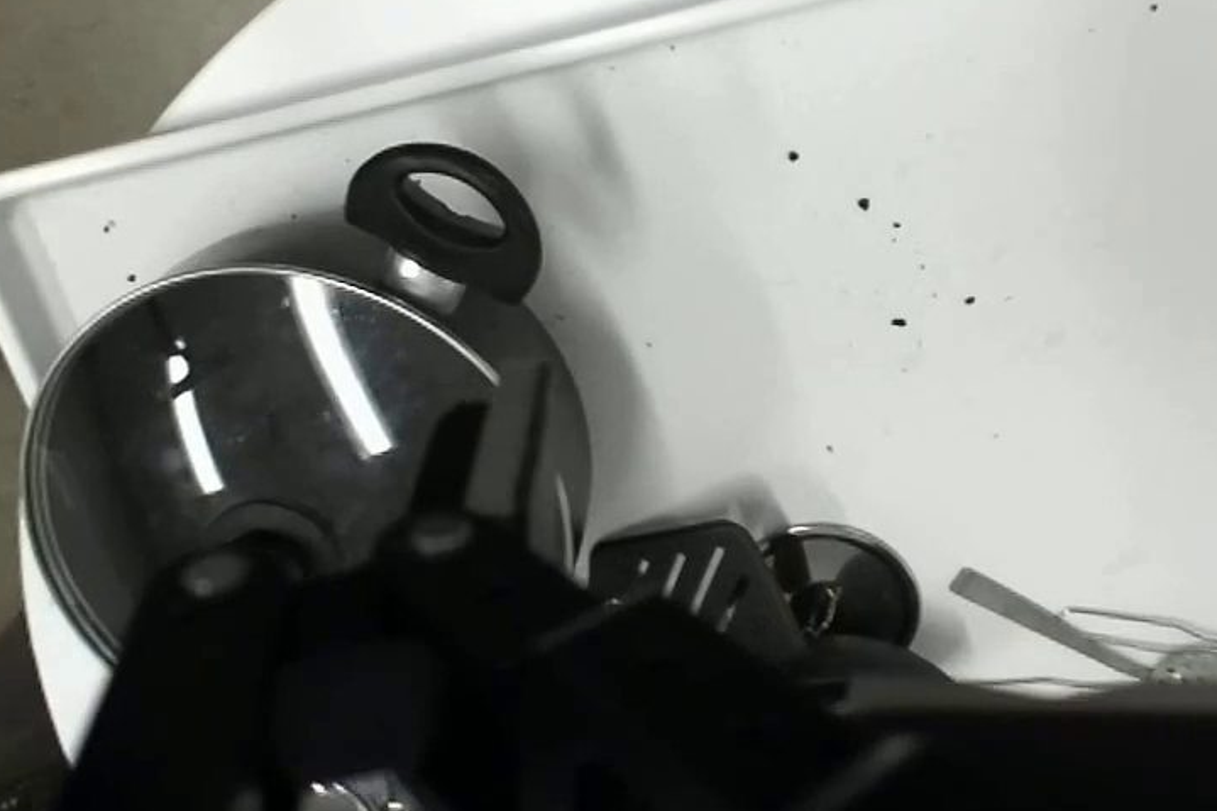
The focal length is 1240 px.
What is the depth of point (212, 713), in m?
0.092
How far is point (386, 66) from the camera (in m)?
0.572
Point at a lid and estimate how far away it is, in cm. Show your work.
Pixel: (249, 419)
Endpoints: (181, 275), (292, 538)
Apparent size = sqrt((292 - 181)^2 + (538 - 275)^2) = 285 px
Physical size: about 11.8 cm
Distance from the camera = focal length * physical size / apparent size = 1240 * 11.8 / 285 = 51.3 cm
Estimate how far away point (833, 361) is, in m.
0.597
